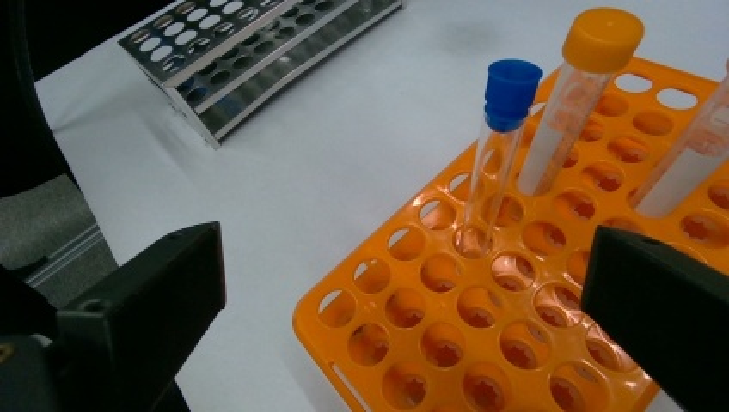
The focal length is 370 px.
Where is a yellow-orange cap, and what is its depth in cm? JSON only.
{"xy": [606, 30], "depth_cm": 11.4}
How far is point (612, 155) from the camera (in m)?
0.192
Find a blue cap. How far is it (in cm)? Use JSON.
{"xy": [514, 74], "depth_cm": 11.4}
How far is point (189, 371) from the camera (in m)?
0.222
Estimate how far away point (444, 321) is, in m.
0.157
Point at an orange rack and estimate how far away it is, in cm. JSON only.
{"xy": [439, 332], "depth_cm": 15.9}
